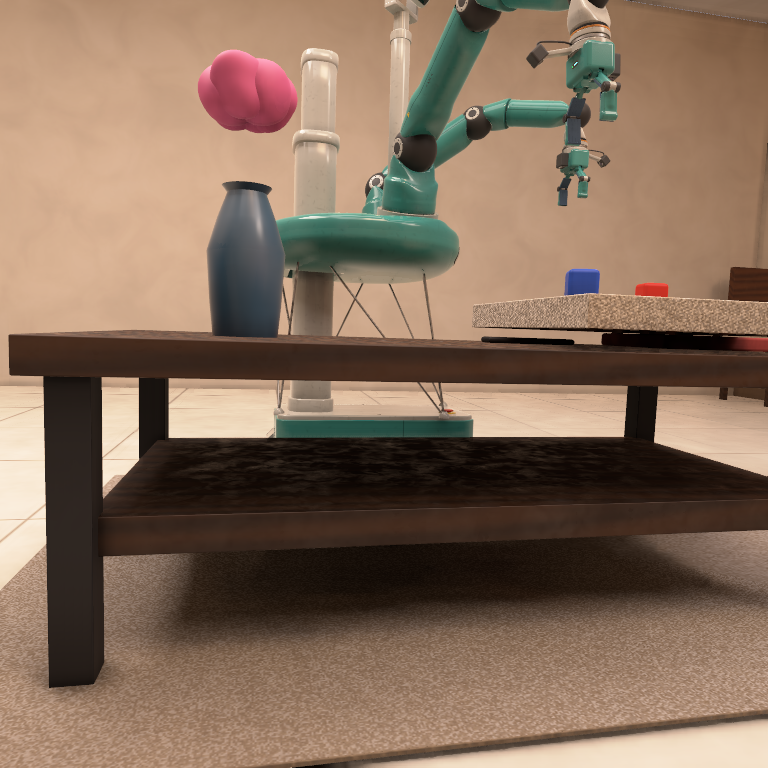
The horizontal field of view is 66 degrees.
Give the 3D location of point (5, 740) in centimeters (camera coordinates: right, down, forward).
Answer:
(-39.2, 36.9, 61.1)

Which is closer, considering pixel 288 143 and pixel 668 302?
pixel 668 302

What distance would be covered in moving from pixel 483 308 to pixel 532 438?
337 mm

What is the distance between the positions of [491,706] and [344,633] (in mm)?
240

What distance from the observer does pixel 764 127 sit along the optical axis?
4732 millimetres

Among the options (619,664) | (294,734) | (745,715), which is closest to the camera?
(294,734)

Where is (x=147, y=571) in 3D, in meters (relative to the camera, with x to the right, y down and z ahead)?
(-0.415, 0.329, 1.036)

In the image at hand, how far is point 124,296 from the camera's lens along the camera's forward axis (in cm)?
391.2

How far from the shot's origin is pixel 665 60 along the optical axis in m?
4.508

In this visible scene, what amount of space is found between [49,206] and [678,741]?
4255 mm

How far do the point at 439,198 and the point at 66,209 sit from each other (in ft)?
8.184

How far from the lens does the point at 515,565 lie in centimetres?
112.0

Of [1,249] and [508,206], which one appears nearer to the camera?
[1,249]

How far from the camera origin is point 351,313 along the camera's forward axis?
13.847 feet

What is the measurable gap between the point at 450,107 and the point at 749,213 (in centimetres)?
451.2

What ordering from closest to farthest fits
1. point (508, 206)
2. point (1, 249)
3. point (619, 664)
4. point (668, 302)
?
point (619, 664)
point (668, 302)
point (1, 249)
point (508, 206)

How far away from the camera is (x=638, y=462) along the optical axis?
3.743ft

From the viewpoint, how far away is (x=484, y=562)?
3.705 feet

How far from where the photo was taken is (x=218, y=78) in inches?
32.96

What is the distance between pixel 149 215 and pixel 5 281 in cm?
98.8

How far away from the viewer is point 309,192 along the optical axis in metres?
1.509

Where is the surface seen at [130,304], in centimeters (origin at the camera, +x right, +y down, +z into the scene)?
(-168.4, -52.8, 392.4)

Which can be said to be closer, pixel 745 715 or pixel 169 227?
pixel 745 715
